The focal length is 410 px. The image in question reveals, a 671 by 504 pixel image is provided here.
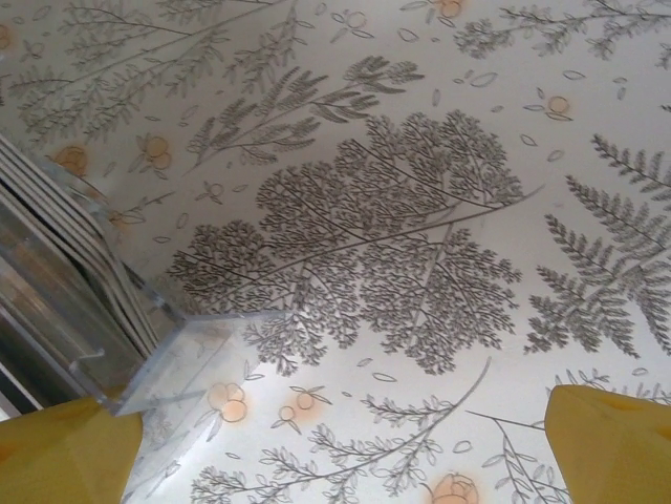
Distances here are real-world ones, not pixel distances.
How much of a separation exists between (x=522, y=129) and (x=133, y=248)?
0.17 metres

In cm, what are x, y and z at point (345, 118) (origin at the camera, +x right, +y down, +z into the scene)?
(0.3, -5.8, 17.7)

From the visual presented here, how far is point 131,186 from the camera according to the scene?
186 millimetres

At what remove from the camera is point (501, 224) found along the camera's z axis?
0.16 metres

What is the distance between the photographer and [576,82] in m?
0.17

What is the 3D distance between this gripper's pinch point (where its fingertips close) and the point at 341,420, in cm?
7.6

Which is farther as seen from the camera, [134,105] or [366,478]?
[134,105]

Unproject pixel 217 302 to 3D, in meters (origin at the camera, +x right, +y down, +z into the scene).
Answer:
(-0.052, 0.022, 0.174)

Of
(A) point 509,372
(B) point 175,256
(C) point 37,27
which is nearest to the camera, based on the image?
(A) point 509,372

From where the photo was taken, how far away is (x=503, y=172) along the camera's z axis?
0.546 ft

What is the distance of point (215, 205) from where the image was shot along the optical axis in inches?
7.07

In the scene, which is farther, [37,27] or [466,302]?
[37,27]

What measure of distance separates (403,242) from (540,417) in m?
0.09

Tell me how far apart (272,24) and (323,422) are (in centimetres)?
17.6

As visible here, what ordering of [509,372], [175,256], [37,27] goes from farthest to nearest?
[37,27] → [175,256] → [509,372]

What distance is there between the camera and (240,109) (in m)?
0.18

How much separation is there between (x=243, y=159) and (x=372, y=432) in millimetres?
126

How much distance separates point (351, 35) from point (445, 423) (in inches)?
6.63

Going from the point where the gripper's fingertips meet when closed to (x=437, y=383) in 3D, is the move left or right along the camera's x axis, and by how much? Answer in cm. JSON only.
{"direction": "right", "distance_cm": 3.8}

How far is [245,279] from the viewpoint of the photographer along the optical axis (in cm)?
17.4

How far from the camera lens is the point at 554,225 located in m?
0.16

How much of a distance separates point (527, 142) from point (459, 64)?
0.145ft

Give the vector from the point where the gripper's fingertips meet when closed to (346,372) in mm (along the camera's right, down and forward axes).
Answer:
(2, 13, 71)

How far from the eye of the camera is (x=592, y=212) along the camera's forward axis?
0.16 m

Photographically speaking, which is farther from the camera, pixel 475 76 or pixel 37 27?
pixel 37 27

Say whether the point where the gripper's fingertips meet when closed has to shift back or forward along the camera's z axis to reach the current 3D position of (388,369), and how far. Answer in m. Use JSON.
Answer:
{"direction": "forward", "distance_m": 0.069}

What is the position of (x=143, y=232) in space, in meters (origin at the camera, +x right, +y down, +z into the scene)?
(-0.087, -0.009, 0.182)
